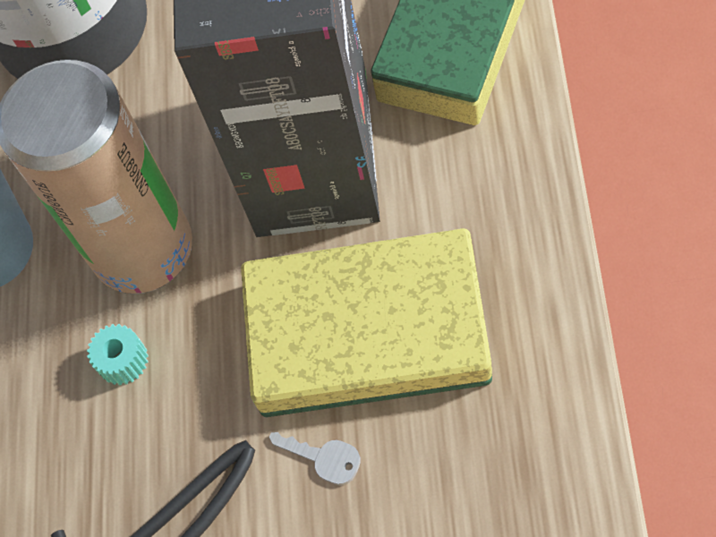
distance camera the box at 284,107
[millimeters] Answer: 532 mm.
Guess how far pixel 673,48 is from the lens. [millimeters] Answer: 1492 mm.
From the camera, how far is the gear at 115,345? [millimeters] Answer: 613 mm.
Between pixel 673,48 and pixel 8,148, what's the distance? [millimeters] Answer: 1119 mm.
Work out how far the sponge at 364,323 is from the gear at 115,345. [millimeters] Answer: 123 mm.
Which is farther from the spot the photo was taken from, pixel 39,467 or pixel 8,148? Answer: Pixel 39,467.
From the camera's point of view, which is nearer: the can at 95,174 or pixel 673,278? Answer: The can at 95,174.
